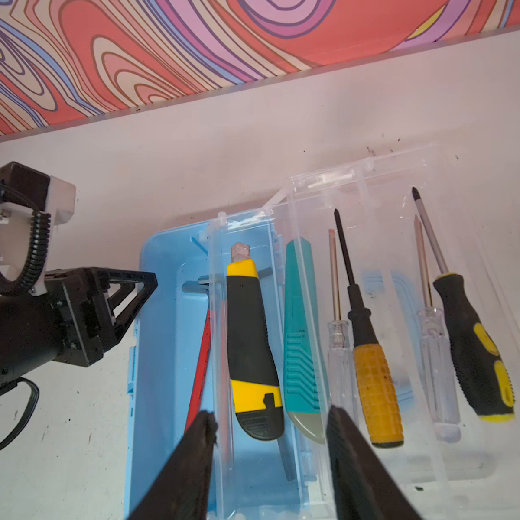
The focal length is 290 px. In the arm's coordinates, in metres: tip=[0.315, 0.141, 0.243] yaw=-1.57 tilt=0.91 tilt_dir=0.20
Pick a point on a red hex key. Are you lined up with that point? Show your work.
Red hex key: pixel (200, 360)
Spot straight below the gripper: (308, 408)
Error right in the picture ≈ -0.130 m
Error up in the picture ≈ 0.044 m
Picture right, in the arm's axes = (cos(yaw), sin(yaw)) = (cos(-1.57), sin(-1.57)) = (0.001, -1.000)
Picture up, in the arm's axes = (-sin(yaw), cos(yaw)) = (1.000, 0.001)
Move = error right × picture right + error up × picture up = -0.130 × (0.001, -1.000) + 0.044 × (1.000, 0.001) = (0.044, 0.130) m
New position = tip + move = (0.315, 0.141) + (0.044, 0.130) = (0.359, 0.271) m
Distance to move = √(0.044² + 0.130²) = 0.137 m
Lined up (within 0.02 m)? 0.137 ≥ 0.02, so no
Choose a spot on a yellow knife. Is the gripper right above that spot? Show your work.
Yellow knife: pixel (250, 343)
Spot straight below the gripper: (308, 408)
Error right in the picture ≈ -0.045 m
Error up in the picture ≈ 0.046 m
Picture right, in the arm's axes = (cos(yaw), sin(yaw)) = (cos(-1.57), sin(-1.57)) = (0.001, -1.000)
Picture up, in the arm's axes = (-sin(yaw), cos(yaw)) = (1.000, 0.001)
Move = error right × picture right + error up × picture up = -0.045 × (0.001, -1.000) + 0.046 × (1.000, 0.001) = (0.046, 0.045) m
New position = tip + move = (0.315, 0.141) + (0.046, 0.045) = (0.361, 0.186) m
Distance to move = √(0.046² + 0.045²) = 0.064 m
Lined up (within 0.02 m)? 0.064 ≥ 0.02, so no
